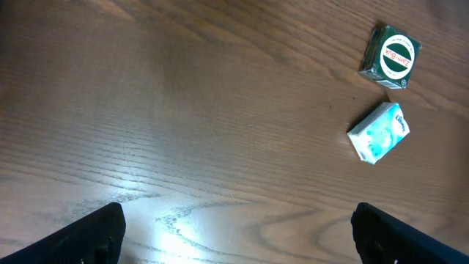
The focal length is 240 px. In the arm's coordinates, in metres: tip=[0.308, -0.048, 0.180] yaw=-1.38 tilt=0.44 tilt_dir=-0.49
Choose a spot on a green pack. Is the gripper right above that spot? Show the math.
Green pack: pixel (393, 50)
Going straight down, the gripper lands at: (188, 142)
Offset right in the image ≈ 0.262 m
Offset up in the image ≈ 0.116 m
Image right, in the arm's axes = (cos(yaw), sin(yaw)) = (cos(-1.38), sin(-1.38)) = (0.190, -0.982)
Image up, in the arm's axes = (-sin(yaw), cos(yaw)) = (0.982, 0.190)
Move = offset right × image right + offset up × image up = 0.262 × (0.190, -0.982) + 0.116 × (0.982, 0.190) = (0.164, -0.235) m
Goal = tip + move = (0.308, -0.048) + (0.164, -0.235) = (0.472, -0.283) m
Length of the move = √(0.164² + (-0.235)²) = 0.287 m
Lined up (within 0.02 m)? 0.287 ≥ 0.02, so no
